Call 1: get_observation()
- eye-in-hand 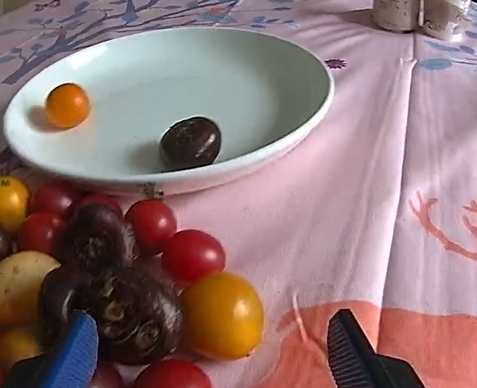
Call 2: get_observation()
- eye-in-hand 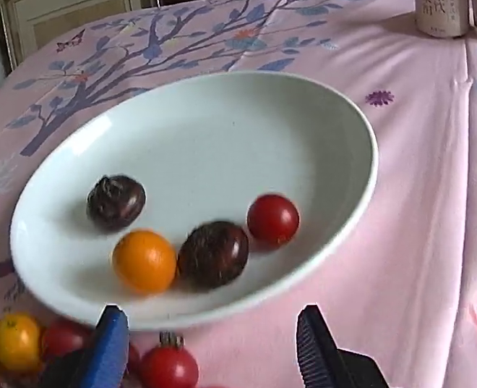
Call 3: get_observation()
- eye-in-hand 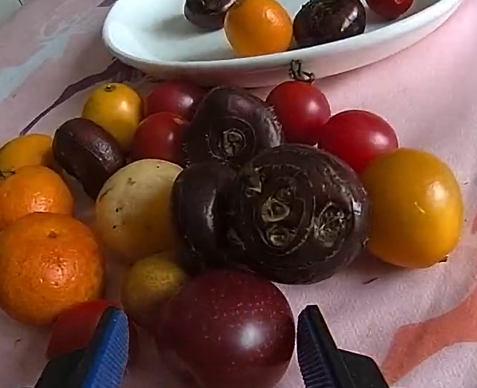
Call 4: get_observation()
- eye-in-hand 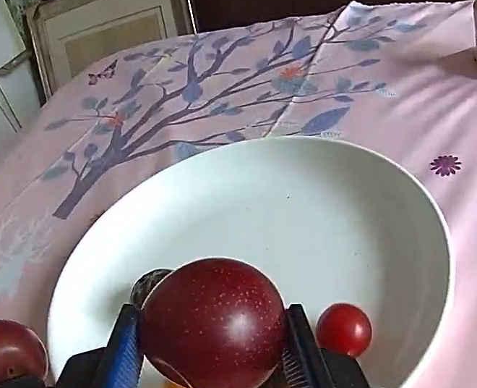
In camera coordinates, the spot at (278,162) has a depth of 35.0 centimeters.
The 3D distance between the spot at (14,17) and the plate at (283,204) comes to 154.2 centimeters.
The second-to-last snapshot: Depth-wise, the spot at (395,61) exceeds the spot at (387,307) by 8.8 centimeters.
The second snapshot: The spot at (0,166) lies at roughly 43.1 centimeters from the camera.
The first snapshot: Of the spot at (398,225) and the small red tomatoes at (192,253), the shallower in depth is the small red tomatoes at (192,253).
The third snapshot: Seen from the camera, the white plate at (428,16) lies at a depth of 18.1 centimeters.
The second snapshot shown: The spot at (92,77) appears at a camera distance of 56.0 centimeters.
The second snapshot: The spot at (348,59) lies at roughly 44.1 centimeters from the camera.
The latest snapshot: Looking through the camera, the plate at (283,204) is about 33.6 centimeters away.
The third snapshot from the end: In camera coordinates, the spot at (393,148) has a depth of 31.7 centimeters.
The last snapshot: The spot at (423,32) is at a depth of 51.1 centimeters.
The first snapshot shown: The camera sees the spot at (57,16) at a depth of 65.6 centimeters.
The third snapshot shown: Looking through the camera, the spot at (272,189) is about 12.2 centimeters away.
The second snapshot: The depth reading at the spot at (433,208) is 26.4 centimeters.
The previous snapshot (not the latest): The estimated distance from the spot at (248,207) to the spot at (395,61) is 14.7 centimeters.
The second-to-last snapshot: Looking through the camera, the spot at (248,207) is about 12.4 centimeters away.
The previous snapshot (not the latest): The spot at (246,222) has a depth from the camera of 12.4 centimeters.
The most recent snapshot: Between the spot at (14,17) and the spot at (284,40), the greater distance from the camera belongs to the spot at (14,17).
